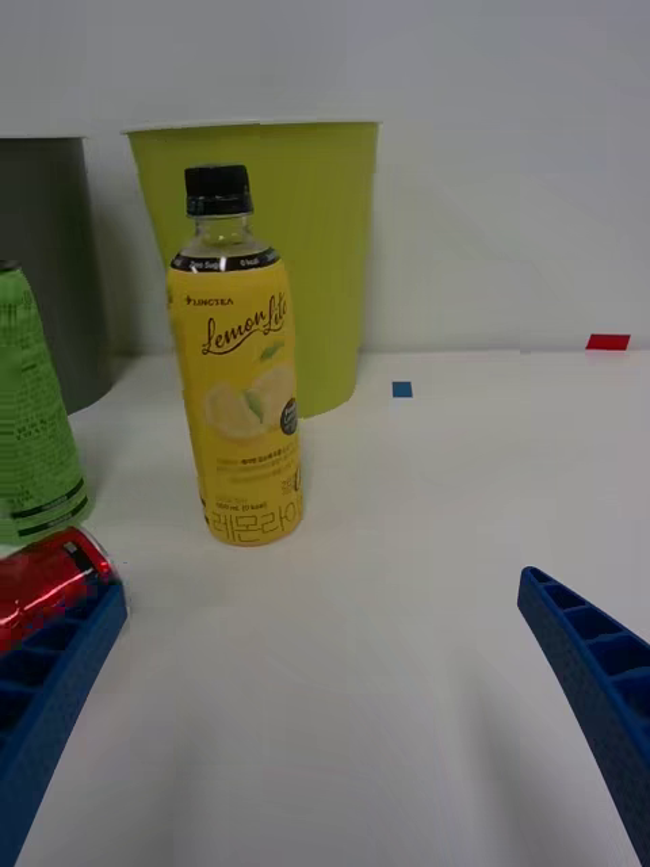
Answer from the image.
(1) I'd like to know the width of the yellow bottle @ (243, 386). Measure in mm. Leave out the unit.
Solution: 61
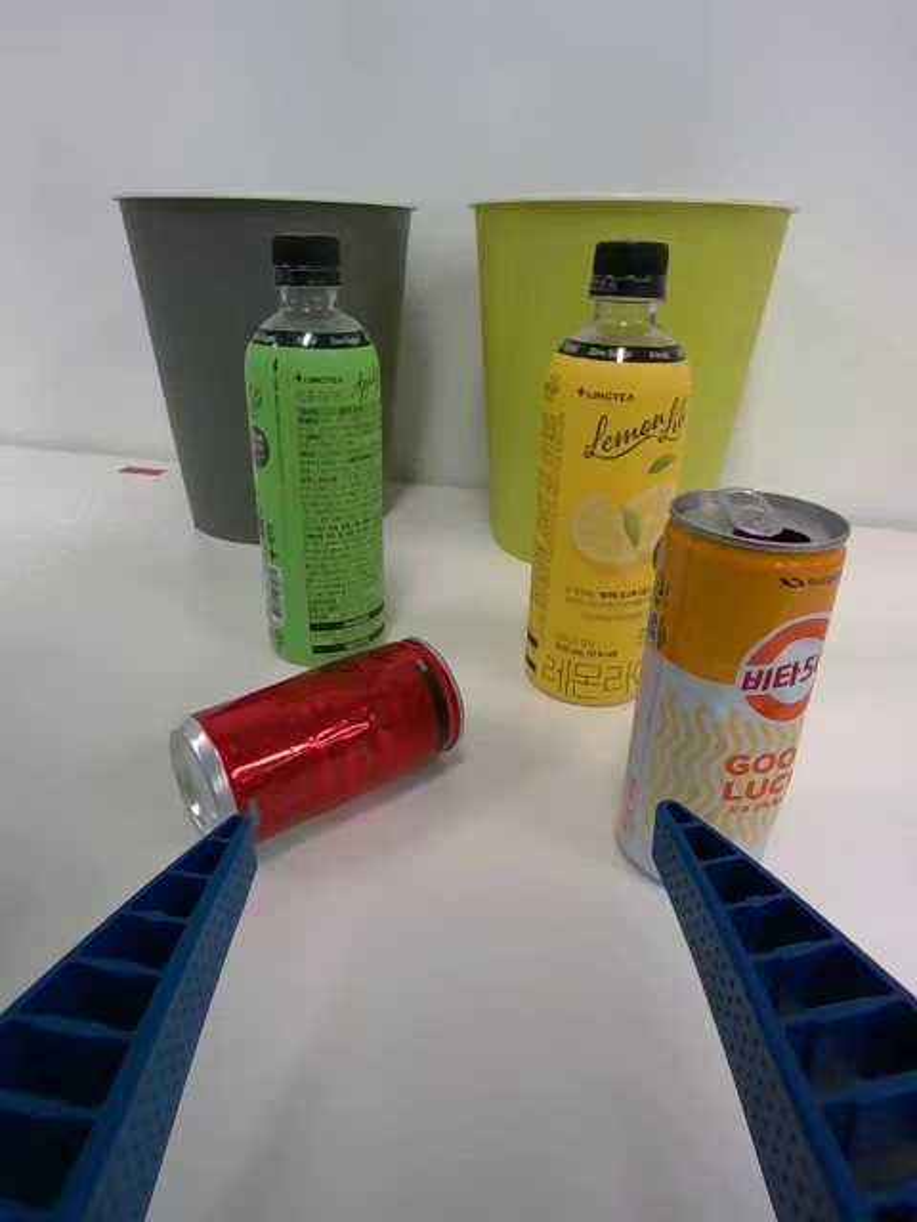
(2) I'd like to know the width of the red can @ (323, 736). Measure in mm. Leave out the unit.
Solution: 52
